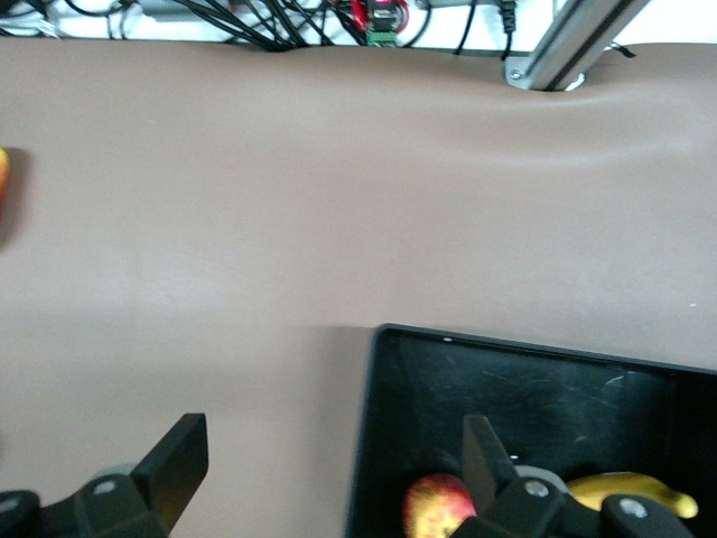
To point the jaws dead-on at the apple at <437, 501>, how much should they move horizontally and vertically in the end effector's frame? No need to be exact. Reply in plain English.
7 centimeters to the right and 15 centimeters down to line up with the apple at <437, 501>.
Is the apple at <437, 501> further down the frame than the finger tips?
Yes.
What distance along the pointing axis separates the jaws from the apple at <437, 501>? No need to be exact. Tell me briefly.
19 centimeters in the pointing direction.
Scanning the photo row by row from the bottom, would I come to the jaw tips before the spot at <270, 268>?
Yes.
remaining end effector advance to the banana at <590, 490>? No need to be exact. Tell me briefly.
23 centimeters from the fingertips.
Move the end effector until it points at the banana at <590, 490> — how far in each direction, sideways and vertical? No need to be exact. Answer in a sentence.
That's 22 centimeters to the right and 16 centimeters down.
